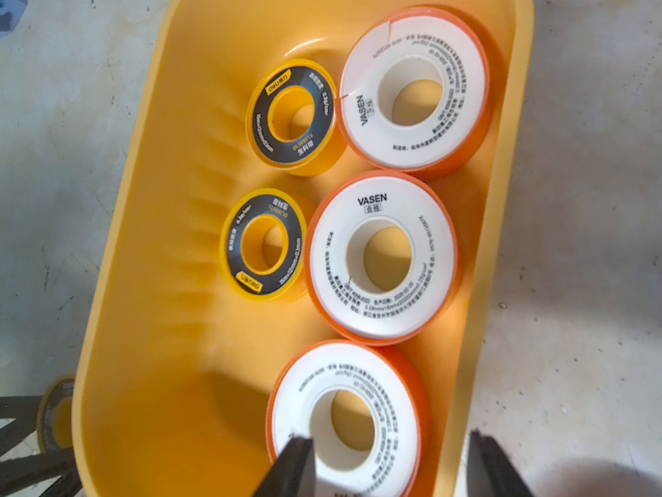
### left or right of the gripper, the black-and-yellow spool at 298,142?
left

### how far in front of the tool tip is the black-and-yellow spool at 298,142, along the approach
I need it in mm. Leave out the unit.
142

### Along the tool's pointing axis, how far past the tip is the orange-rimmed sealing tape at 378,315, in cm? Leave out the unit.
7.8

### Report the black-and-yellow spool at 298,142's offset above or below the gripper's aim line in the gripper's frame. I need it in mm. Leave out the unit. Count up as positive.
33

